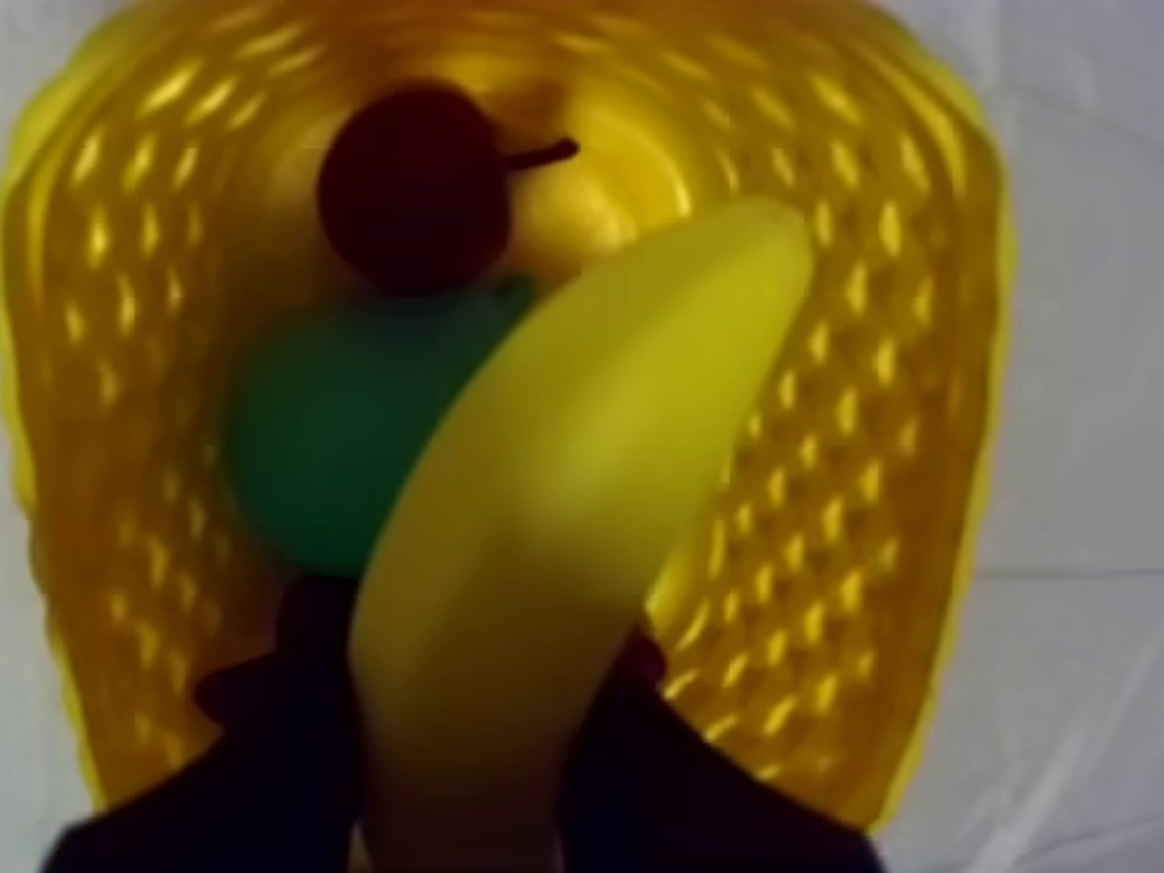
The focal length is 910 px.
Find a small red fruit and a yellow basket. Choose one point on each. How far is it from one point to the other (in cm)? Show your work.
Small red fruit: at (417, 184), depth ≈ 18.8 cm
Yellow basket: at (38, 465), depth ≈ 13.0 cm
Gap in the image plane ≈ 8.1 cm
Depth gap = 18.8 - 13.0 = 5.8 cm
Total distance = sqrt(gap in the image plane^2 + depth gap^2) = sqrt(8.1^2 + 5.8^2) = 10.0 cm
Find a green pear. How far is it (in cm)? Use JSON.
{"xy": [319, 442], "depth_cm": 18.1}
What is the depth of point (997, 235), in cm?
14.6
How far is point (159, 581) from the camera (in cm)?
16.9
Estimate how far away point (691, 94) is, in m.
0.205
